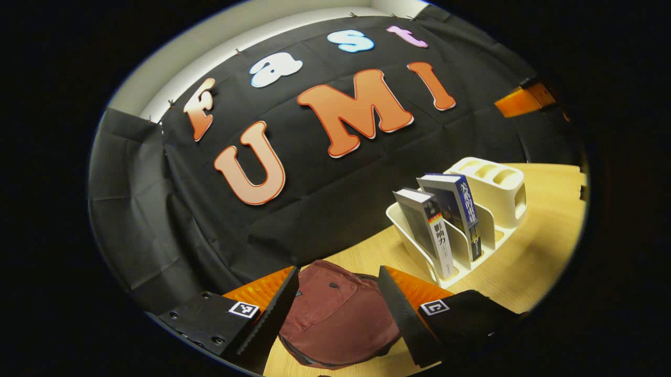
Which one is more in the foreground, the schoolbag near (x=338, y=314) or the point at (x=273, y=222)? The schoolbag near (x=338, y=314).
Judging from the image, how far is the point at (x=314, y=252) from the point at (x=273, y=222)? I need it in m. Roughly 0.246 metres.
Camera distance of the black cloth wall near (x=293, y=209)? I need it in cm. Roughly 64.9 centimetres.
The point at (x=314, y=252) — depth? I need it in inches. Roughly 28.6 inches.
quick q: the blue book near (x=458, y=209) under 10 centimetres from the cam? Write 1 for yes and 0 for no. 0
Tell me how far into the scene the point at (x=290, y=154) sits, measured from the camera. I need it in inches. Roughly 22.9 inches.
